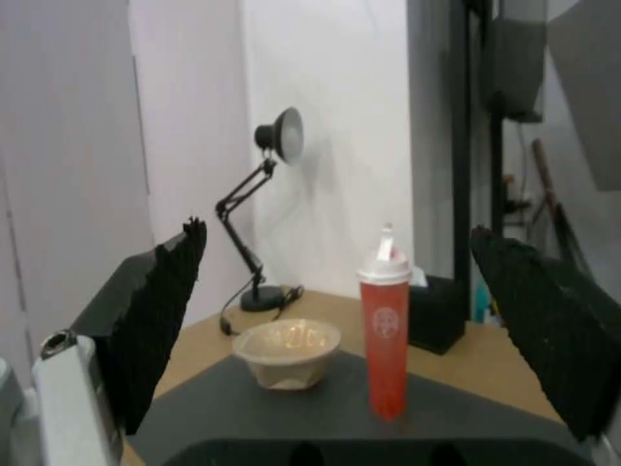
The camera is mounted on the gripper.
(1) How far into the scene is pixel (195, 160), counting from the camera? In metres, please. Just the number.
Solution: 1.25
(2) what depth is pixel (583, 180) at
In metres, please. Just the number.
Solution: 2.30
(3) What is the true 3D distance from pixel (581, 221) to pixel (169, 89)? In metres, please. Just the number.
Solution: 2.84
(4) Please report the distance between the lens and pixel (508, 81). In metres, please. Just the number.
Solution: 0.73
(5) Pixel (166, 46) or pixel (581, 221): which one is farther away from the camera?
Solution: pixel (581, 221)
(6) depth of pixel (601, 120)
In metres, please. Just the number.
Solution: 1.48
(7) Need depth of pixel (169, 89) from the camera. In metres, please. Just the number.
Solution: 1.19
